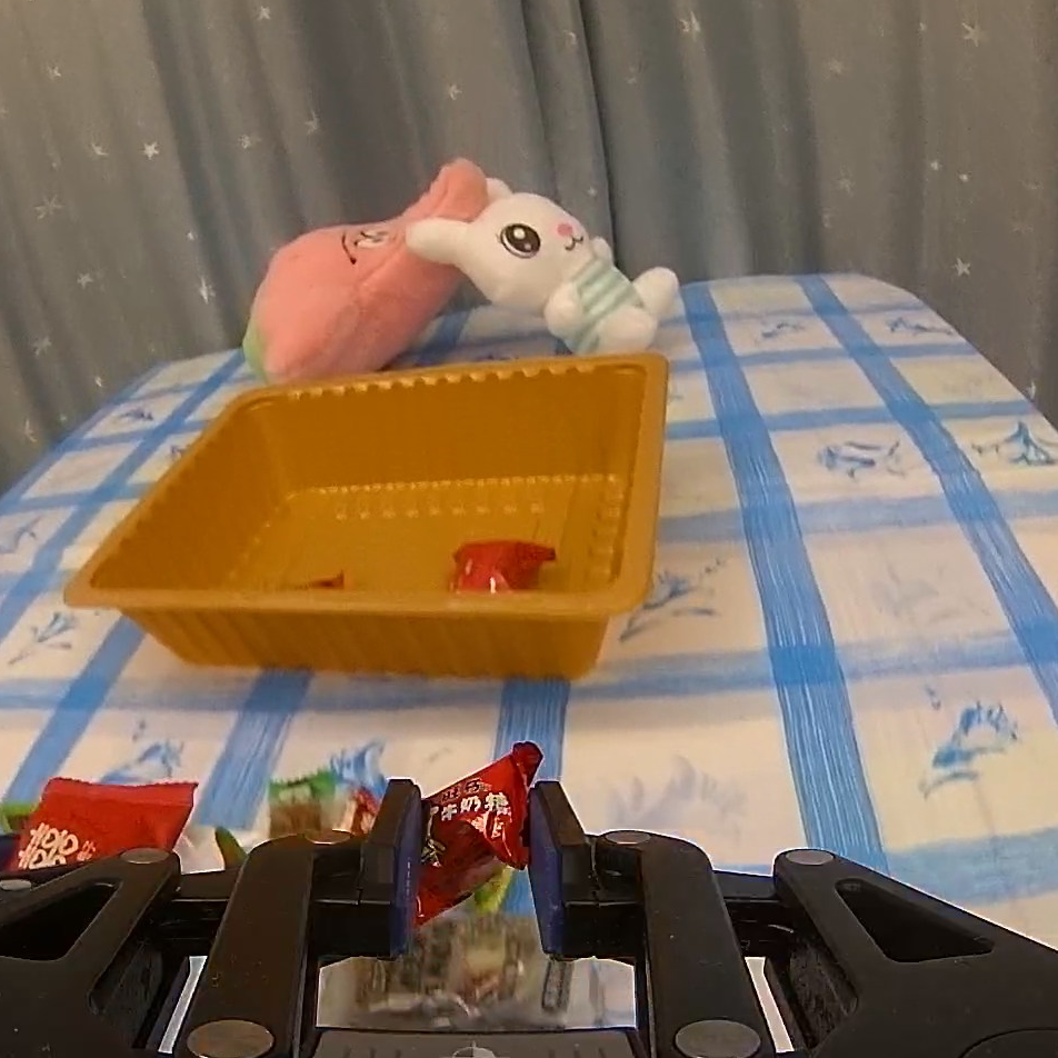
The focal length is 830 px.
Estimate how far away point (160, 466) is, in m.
0.616
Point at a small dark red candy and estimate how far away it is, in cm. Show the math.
Pixel: (483, 562)
Edges: (457, 566), (539, 566)
Size in the image = 539 - 457 = 82 px
True size ≈ 3.8 cm
Distance from the camera = focal length × true size / size in the image = 830 × 3.8 / 82 = 38.5 cm
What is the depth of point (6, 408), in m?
0.956
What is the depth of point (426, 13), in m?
0.614
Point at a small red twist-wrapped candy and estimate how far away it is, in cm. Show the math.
Pixel: (471, 818)
Edges: (447, 788), (497, 869)
Size in the image = √((497 - 447)² + (869 - 788)²) = 95 px
True size ≈ 1.6 cm
Distance from the camera = focal length × true size / size in the image = 830 × 1.6 / 95 = 14.0 cm
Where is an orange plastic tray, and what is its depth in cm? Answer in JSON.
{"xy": [366, 478], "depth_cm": 50.4}
